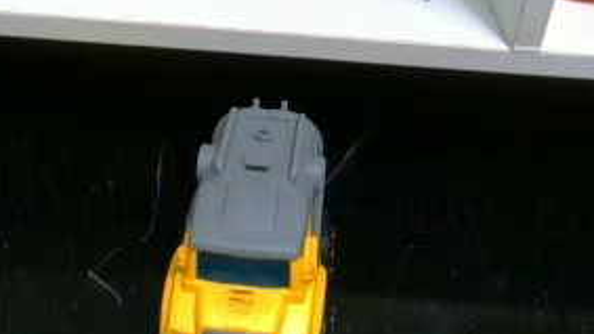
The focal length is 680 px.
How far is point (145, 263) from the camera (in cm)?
30.6
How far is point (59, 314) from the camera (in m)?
0.28
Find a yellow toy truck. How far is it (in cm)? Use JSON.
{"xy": [244, 293], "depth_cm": 23.5}
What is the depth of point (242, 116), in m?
0.28
